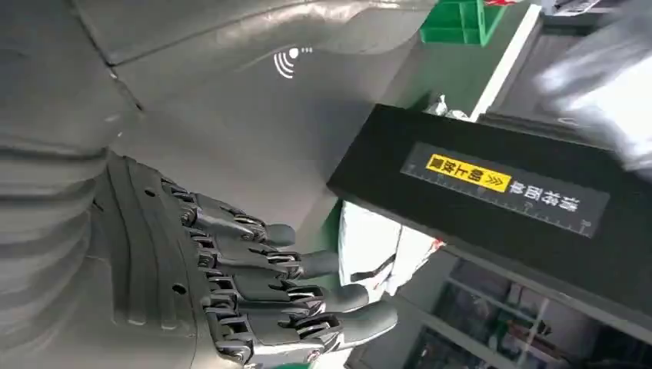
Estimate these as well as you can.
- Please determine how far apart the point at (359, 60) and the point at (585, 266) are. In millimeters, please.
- My estimate is 332 mm.
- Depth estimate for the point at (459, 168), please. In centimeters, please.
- I'd estimate 38.6 cm.
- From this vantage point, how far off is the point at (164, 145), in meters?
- 0.279 m or so.
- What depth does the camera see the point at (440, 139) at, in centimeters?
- Maybe 41.5 cm.
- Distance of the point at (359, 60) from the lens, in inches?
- About 17.1 in from the camera.
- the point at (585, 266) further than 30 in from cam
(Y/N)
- N.
